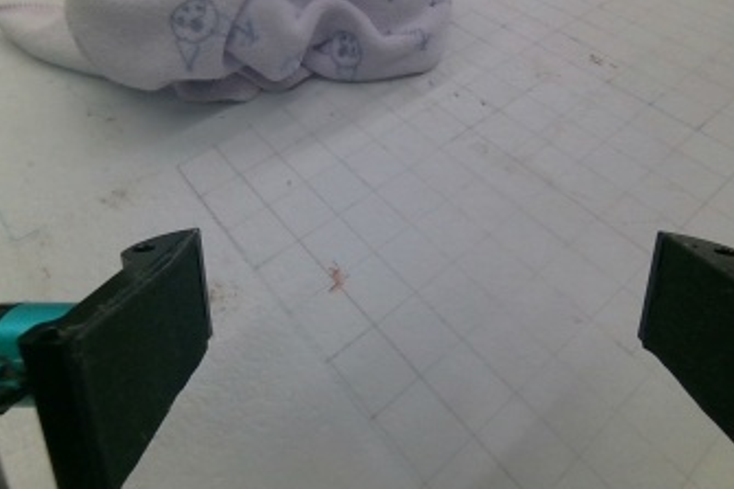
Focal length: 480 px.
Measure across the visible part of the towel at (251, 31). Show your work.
Physical span ~ 25.9 cm
Edges: (3, 31), (445, 31)
Span in pixels = 445 - 3 = 442 px
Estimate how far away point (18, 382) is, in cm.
6.6
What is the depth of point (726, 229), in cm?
18.8
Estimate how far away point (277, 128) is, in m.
0.230
